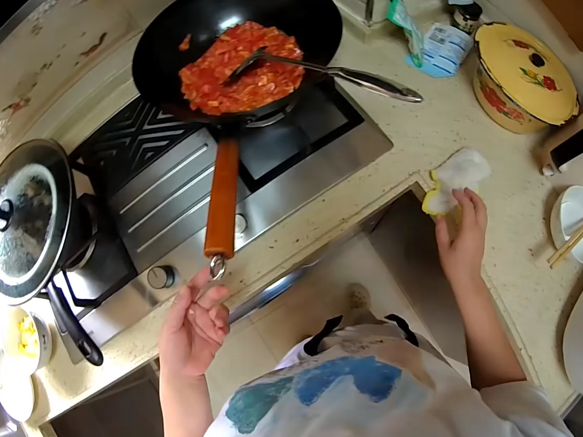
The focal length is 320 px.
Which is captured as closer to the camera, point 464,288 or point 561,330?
point 464,288

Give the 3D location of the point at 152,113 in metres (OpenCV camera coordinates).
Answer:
(-0.289, -0.228, 0.605)

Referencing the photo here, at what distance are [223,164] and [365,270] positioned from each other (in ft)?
3.612

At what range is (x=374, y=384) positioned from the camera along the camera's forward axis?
0.810ft

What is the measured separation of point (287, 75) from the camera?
505 mm

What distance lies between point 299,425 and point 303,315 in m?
1.039

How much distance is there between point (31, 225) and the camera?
42.0 cm

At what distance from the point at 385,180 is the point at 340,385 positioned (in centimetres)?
36.9

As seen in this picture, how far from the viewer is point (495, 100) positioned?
48.9 cm

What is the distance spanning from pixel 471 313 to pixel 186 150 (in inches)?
22.18

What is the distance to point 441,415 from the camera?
0.632 feet

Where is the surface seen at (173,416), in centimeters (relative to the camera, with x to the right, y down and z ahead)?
(-14.2, 23.9, 31.5)

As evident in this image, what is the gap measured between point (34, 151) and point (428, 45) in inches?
33.43

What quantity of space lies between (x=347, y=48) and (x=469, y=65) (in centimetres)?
27.7

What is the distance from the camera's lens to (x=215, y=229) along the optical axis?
318mm

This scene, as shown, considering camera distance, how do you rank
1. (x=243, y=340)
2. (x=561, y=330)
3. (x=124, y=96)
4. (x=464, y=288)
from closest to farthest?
1. (x=464, y=288)
2. (x=561, y=330)
3. (x=124, y=96)
4. (x=243, y=340)

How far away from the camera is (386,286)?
132.2 cm

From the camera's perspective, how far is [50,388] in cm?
49.7

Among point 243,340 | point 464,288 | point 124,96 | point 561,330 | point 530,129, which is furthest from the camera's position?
point 243,340

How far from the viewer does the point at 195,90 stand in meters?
0.511

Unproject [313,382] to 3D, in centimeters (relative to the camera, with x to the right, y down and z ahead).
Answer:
(2.3, 16.0, 28.4)

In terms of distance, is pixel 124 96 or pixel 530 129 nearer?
pixel 530 129
